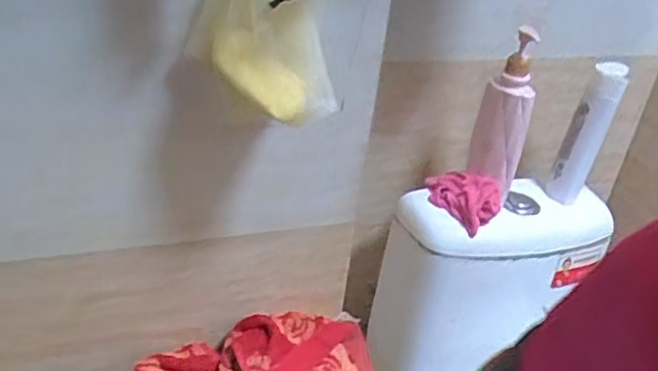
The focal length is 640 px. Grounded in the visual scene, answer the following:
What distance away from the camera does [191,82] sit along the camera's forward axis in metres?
0.425

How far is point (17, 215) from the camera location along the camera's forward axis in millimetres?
489

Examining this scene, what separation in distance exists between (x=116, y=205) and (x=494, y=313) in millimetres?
672

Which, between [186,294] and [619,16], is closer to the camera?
[186,294]

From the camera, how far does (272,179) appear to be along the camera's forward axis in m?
0.514

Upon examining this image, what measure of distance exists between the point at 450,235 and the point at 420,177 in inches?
6.99

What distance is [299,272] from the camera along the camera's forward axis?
60.0 centimetres

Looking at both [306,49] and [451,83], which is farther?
[451,83]

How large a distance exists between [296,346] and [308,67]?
0.270 meters

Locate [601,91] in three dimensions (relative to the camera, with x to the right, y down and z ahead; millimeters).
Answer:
(393, -136, 919)

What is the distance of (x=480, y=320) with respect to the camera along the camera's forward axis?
0.985m

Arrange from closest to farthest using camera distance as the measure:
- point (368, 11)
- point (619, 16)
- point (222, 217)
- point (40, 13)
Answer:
1. point (40, 13)
2. point (368, 11)
3. point (222, 217)
4. point (619, 16)

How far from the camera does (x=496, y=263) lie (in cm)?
93.8

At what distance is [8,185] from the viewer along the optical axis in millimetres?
479

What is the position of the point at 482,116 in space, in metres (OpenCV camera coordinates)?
(0.225, -0.102, 0.933)

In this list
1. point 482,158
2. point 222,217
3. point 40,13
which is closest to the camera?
point 40,13

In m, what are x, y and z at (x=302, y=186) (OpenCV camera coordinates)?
(-0.022, 0.001, 0.537)

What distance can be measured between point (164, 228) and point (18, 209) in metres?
0.110

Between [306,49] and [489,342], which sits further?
[489,342]

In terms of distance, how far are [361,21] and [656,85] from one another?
863 millimetres

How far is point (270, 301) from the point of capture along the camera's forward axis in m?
0.604

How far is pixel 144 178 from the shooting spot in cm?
48.6

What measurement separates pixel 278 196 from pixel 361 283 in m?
0.686
